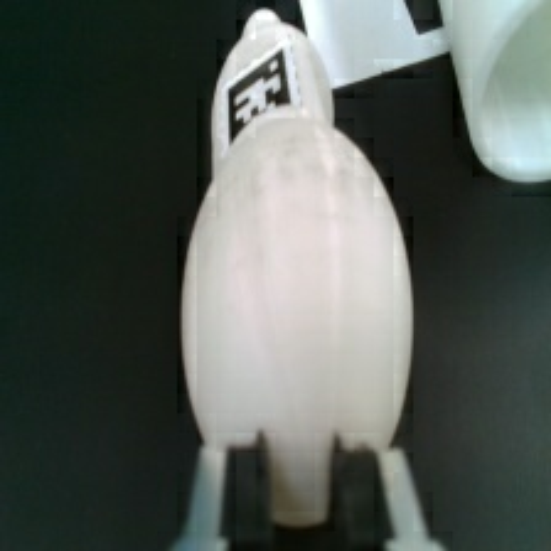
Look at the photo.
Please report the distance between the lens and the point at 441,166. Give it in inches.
6 in

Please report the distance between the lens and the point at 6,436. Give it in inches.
5 in

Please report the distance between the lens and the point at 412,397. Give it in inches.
5 in

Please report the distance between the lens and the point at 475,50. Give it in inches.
5 in

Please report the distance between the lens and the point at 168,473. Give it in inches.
5 in

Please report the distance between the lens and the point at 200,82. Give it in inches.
7 in

